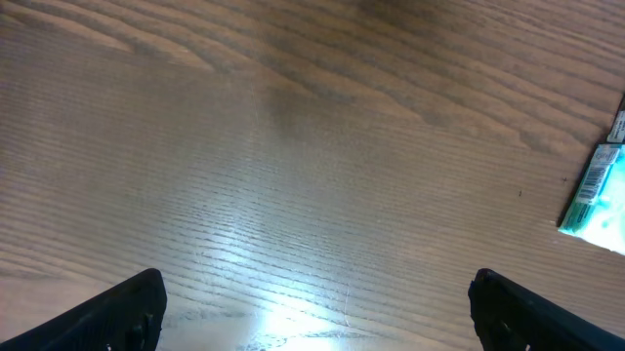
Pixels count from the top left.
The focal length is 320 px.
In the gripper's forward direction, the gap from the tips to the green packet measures 0.125m.
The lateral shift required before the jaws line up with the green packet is 0.208m to the right.
